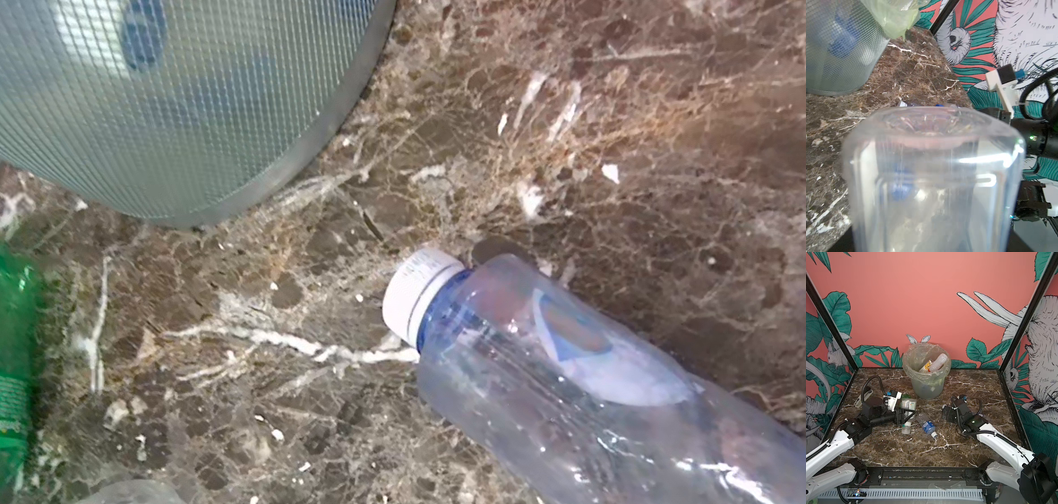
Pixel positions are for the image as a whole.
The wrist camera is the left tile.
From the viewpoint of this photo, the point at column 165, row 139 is 24.6 cm away.
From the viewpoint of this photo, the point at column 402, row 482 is 22.6 cm away.
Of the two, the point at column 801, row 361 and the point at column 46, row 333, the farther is the point at column 46, row 333.
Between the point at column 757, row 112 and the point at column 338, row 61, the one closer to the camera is the point at column 757, row 112.
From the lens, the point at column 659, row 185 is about 22.6 cm away.
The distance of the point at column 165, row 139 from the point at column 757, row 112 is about 21.7 cm.
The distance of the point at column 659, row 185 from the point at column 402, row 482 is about 14.0 cm.
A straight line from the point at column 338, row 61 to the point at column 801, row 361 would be 20.6 cm long.
